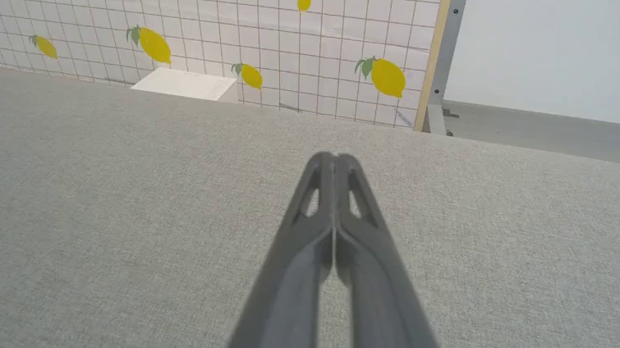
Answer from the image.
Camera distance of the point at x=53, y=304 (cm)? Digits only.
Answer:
25.9
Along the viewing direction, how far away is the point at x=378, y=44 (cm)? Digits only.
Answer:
86.8
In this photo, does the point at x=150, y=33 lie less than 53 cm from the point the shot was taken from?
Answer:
no
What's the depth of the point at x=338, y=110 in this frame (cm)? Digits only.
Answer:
97.6
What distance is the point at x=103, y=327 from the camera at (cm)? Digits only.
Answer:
24.9
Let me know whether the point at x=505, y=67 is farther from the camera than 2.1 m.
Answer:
no
